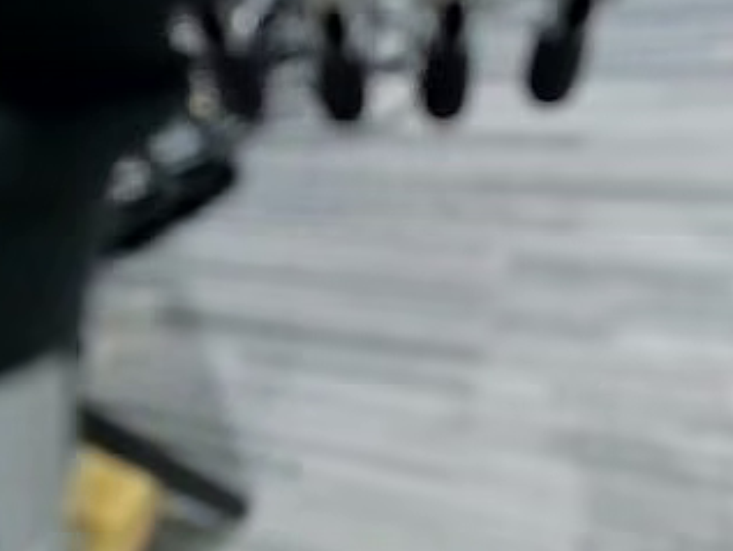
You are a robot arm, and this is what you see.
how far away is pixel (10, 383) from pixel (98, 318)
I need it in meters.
0.897m.
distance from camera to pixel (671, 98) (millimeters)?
784mm.
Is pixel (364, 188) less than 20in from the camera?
No.
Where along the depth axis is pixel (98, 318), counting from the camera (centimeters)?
93.8cm.
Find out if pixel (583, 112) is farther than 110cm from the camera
No.
